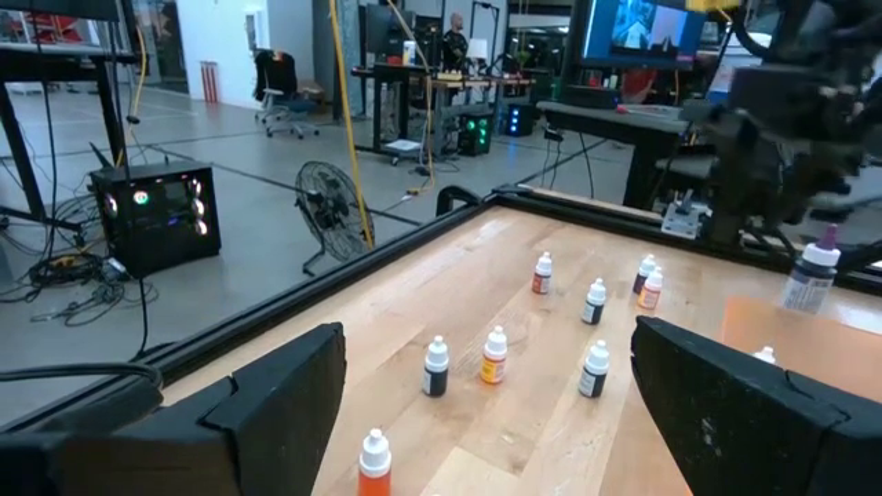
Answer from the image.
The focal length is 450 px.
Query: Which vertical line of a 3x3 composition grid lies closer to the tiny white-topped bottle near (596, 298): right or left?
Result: right
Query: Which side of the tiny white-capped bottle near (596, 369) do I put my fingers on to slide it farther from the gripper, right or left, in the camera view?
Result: left
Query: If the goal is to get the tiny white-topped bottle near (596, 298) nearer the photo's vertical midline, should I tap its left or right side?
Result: right
